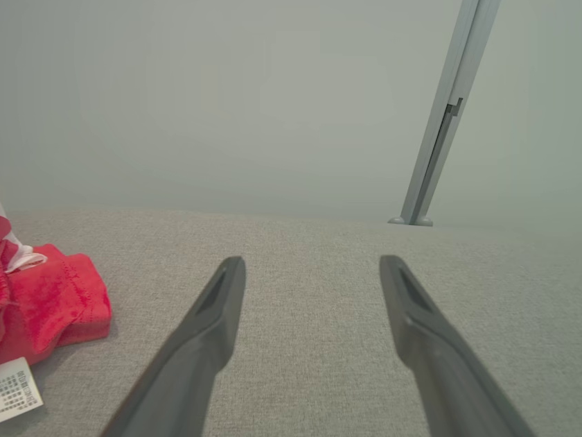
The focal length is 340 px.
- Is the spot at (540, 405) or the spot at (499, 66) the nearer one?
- Closer: the spot at (540, 405)
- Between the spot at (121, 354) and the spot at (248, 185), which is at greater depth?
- That would be the spot at (248, 185).
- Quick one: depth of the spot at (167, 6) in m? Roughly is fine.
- Maybe 0.57 m.
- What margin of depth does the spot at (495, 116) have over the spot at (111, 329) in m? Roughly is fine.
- Looks like 0.42 m.
